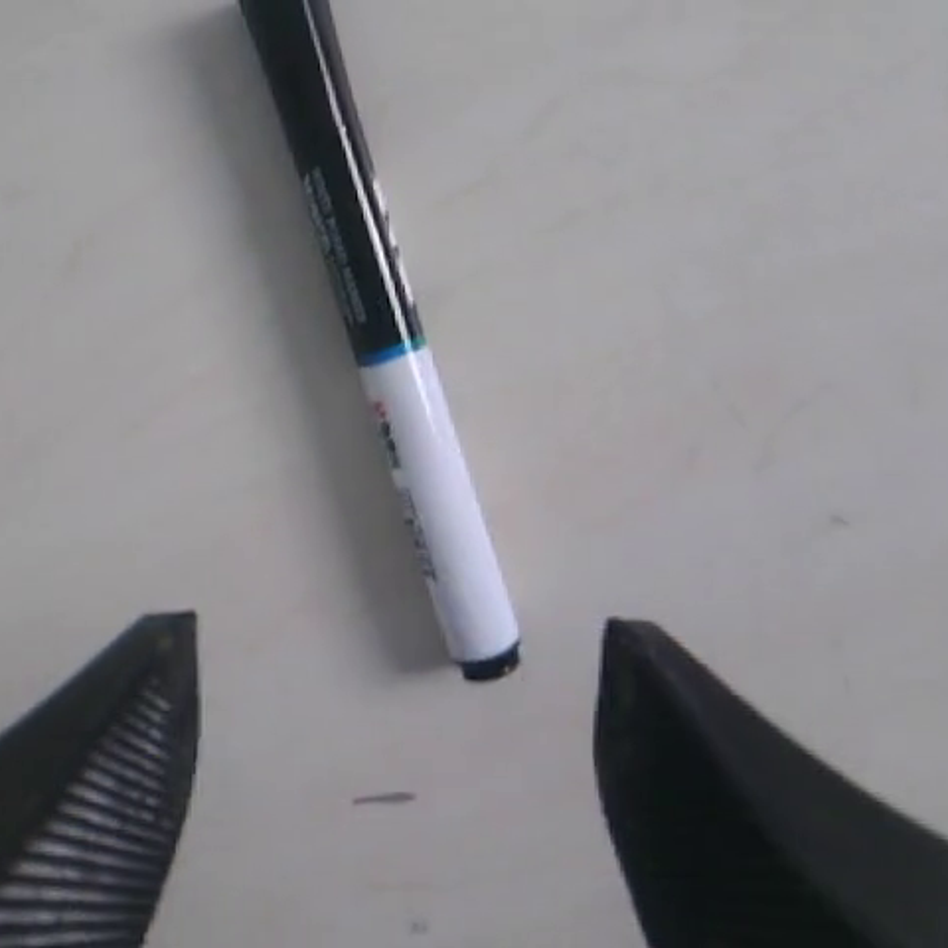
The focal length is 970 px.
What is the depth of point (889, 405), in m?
0.201
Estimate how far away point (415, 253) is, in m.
0.199
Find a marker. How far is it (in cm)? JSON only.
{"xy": [461, 532], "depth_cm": 19.7}
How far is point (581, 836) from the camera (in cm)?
22.0
